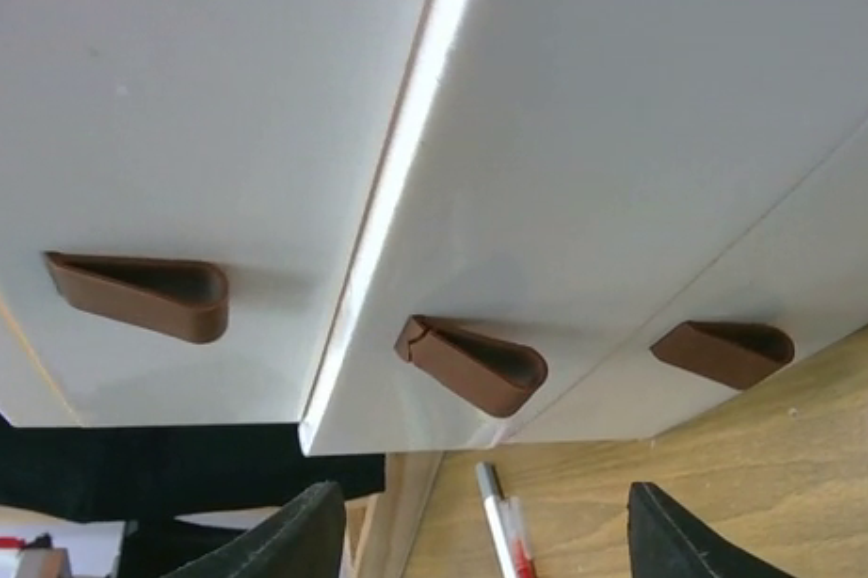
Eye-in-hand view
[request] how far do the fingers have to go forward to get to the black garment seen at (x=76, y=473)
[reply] 19.6 centimetres or so.
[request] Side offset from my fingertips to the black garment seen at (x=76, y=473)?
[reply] Close to 28.0 centimetres to the left.
